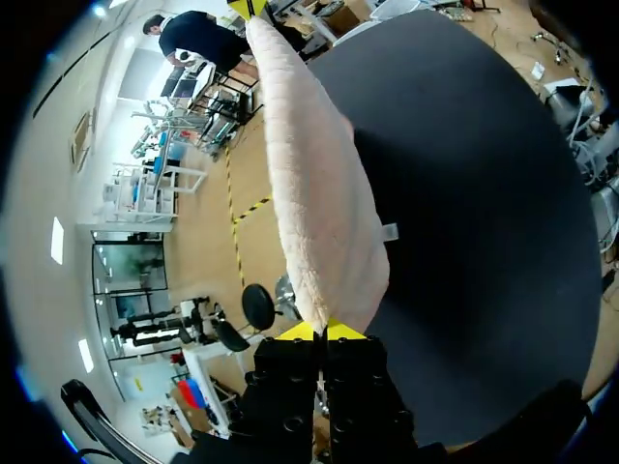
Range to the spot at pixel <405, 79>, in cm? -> 31.6
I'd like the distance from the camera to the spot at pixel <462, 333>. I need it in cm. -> 26.1
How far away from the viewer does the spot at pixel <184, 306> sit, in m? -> 2.032
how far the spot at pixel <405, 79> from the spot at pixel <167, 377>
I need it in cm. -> 468.1
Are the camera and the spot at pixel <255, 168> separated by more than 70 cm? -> yes
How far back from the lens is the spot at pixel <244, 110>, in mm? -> 1871
